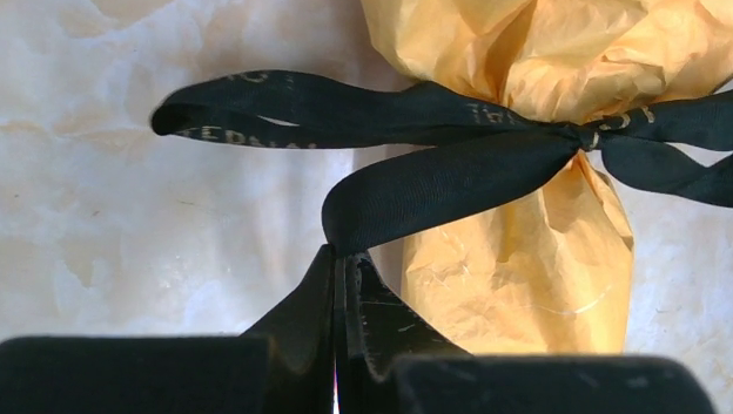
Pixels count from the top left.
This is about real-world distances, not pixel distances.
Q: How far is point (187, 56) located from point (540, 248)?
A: The distance is about 14.3 cm.
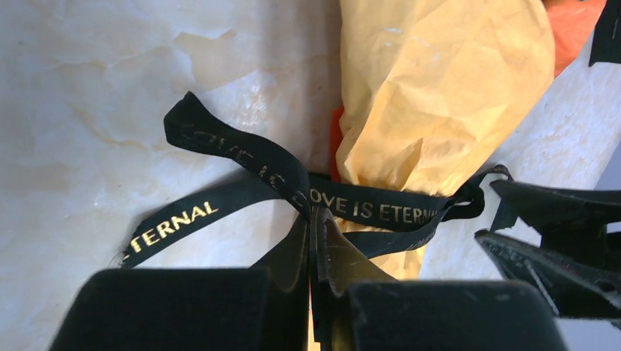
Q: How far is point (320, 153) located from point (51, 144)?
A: The distance is about 15.0 cm.
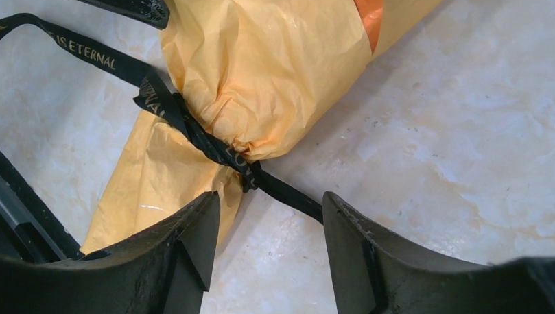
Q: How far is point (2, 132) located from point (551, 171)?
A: The distance is about 51.9 cm.
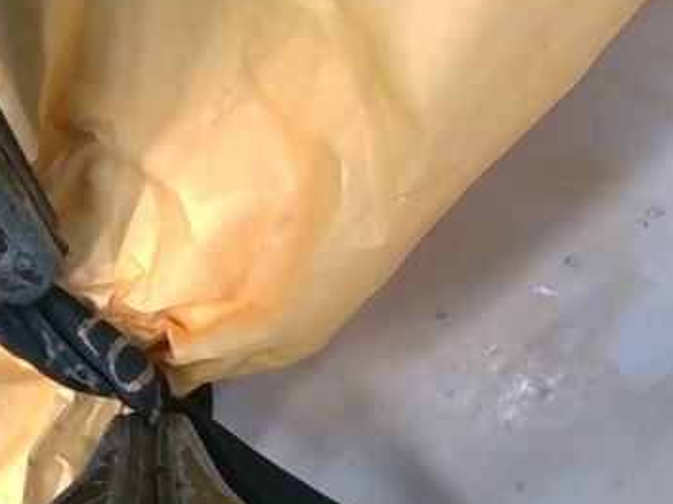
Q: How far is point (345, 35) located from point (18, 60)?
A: The distance is about 5.8 cm.
